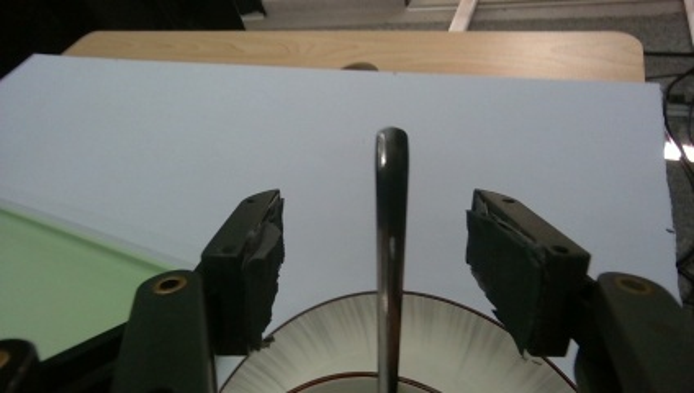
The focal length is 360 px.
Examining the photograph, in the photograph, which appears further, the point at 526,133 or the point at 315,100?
the point at 315,100

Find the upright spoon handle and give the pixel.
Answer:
(392, 246)

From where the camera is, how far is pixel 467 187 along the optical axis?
24.5 centimetres

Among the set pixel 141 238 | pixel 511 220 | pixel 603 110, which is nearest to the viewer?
pixel 511 220

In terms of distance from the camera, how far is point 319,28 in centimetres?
164.9

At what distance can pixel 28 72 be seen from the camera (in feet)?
1.711

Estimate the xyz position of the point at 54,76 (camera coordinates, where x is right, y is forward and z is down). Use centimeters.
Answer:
(-41.1, 49.7, -16.9)

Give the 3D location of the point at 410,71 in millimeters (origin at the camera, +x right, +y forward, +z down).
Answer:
(64, 356, -125)

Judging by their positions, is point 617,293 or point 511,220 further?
point 511,220

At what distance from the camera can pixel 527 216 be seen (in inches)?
3.32

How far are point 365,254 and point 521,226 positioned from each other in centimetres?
16.0

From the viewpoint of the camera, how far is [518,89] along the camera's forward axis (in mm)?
285

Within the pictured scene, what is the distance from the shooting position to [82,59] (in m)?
0.508

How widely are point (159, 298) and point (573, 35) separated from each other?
40.3 centimetres

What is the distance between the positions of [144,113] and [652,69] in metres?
1.414

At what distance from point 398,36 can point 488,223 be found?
0.358 metres

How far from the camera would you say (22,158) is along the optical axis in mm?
395

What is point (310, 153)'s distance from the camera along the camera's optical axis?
29.7 centimetres
